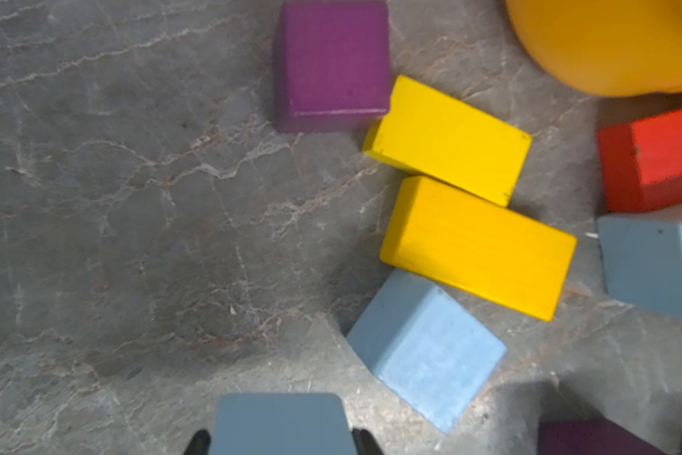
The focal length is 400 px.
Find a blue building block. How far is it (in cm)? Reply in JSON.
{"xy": [430, 351], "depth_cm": 11.4}
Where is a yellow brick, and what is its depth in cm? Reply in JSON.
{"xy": [435, 136], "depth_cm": 12.9}
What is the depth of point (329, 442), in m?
0.084
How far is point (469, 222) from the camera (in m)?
0.130
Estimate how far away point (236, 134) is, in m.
0.135
